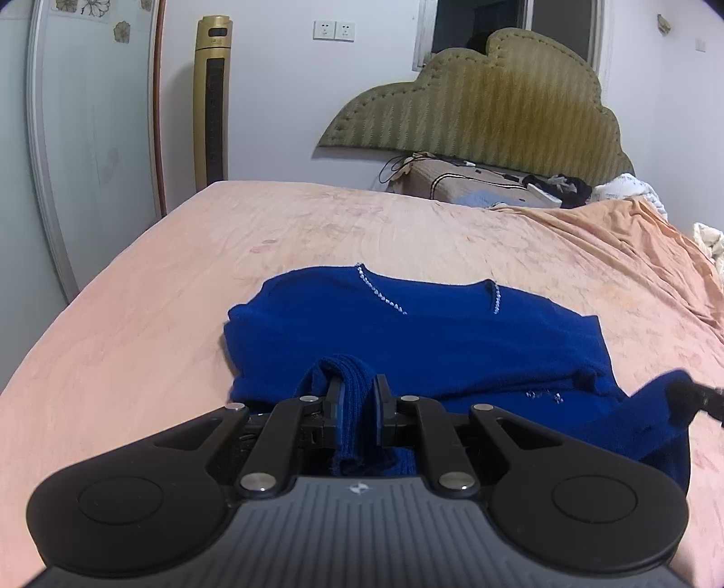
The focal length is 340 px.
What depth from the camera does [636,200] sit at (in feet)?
2.35

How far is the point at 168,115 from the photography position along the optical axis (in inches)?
45.26

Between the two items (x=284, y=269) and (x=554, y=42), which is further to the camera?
(x=554, y=42)

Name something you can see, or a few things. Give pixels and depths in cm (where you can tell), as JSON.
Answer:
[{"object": "sliding wardrobe door", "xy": [91, 113]}, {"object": "padded olive headboard", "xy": [489, 118], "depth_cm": 136.4}, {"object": "gold tower fan", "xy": [211, 104], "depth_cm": 97.2}, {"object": "pink bedspread", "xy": [136, 326], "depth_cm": 31.1}, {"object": "blue knit sweater", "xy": [430, 335], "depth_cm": 35.2}]

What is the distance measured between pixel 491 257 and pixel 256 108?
3.951 ft

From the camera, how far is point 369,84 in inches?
49.30

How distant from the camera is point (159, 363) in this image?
27.8 centimetres

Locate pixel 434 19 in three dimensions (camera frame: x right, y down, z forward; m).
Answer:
(0.345, -1.274, 1.117)

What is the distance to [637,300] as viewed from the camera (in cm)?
48.9

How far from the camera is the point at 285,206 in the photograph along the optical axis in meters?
0.62

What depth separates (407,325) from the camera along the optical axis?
36.5cm

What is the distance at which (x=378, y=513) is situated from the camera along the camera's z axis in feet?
0.17

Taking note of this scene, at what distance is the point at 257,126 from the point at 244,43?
39.3 centimetres

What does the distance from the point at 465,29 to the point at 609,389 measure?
5.451 feet

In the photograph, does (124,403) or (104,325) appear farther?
(104,325)

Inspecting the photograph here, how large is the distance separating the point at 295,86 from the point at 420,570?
152.4 centimetres

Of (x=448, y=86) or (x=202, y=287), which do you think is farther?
(x=448, y=86)

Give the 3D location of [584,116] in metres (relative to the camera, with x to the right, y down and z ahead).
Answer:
(1.270, -1.034, 1.386)
